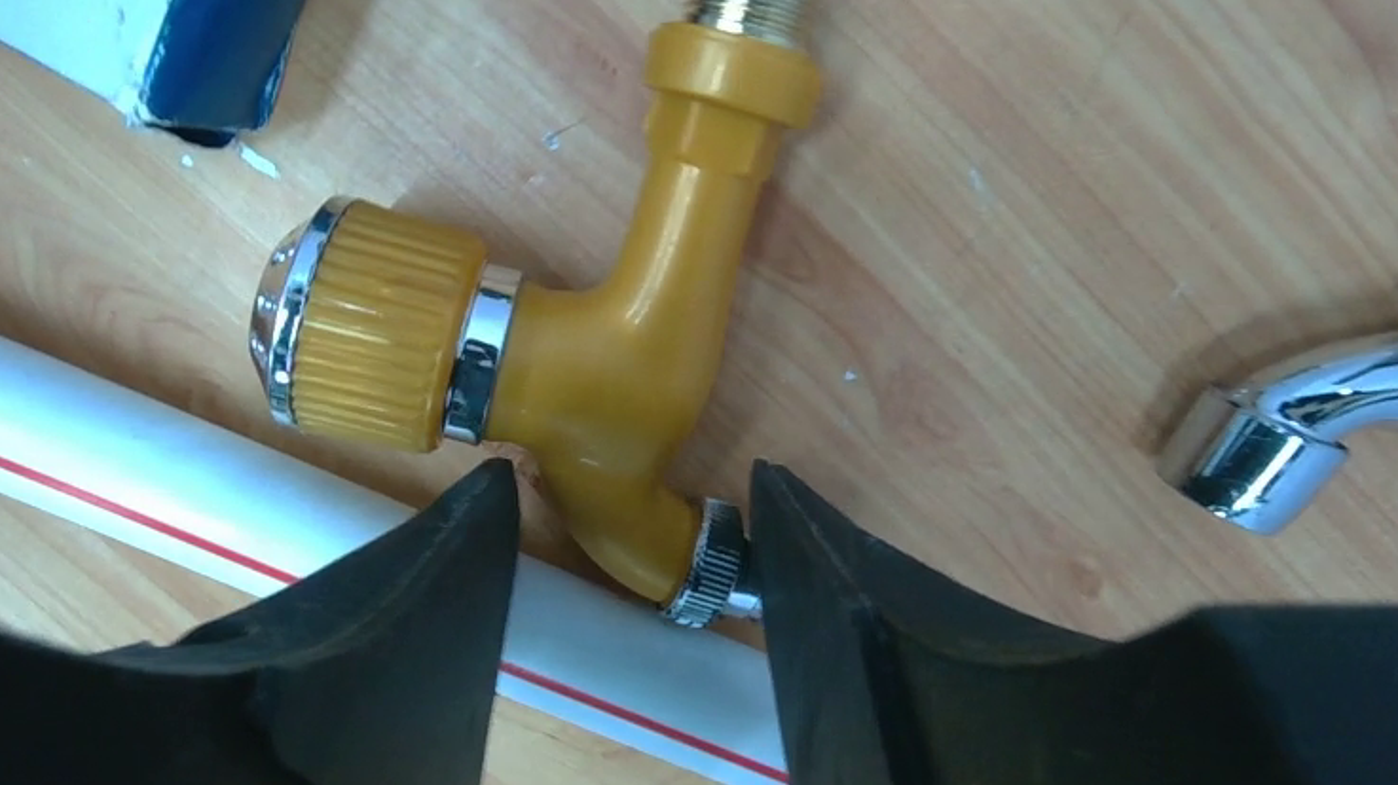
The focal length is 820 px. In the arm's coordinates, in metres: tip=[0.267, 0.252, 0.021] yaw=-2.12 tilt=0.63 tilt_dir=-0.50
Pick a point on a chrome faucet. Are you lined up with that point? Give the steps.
Chrome faucet: at (1254, 452)
Going straight down, the gripper lands at: (607, 480)
Offset right in the picture ≈ 0.107 m
Offset up in the picture ≈ 0.009 m
Picture right, in the arm's axes = (cos(yaw), sin(yaw)) = (cos(-2.12), sin(-2.12)) = (-0.522, -0.853)
Picture up, in the arm's axes = (-sin(yaw), cos(yaw)) = (0.853, -0.522)
Move = offset right × picture right + offset up × picture up = 0.107 × (-0.522, -0.853) + 0.009 × (0.853, -0.522) = (-0.048, -0.096) m
New position = tip + move = (0.267, 0.252) + (-0.048, -0.096) = (0.219, 0.156) m
Length of the move = √((-0.048)² + (-0.096)²) = 0.107 m
Lined up (within 0.02 m)? 0.107 ≥ 0.02, so no
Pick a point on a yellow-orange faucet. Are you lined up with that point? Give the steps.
Yellow-orange faucet: at (416, 347)
Going straight down, the gripper lands at: (607, 480)
Offset right in the picture ≈ -0.027 m
Offset up in the picture ≈ 0.029 m
Picture right, in the arm's axes = (cos(yaw), sin(yaw)) = (cos(-2.12), sin(-2.12)) = (-0.522, -0.853)
Picture up, in the arm's axes = (-sin(yaw), cos(yaw)) = (0.853, -0.522)
Move = offset right × picture right + offset up × picture up = -0.027 × (-0.522, -0.853) + 0.029 × (0.853, -0.522) = (0.039, 0.008) m
New position = tip + move = (0.267, 0.252) + (0.039, 0.008) = (0.306, 0.260) m
Length of the move = √(0.039² + 0.008²) = 0.040 m
Lined up (within 0.02 m)? 0.040 ≥ 0.02, so no
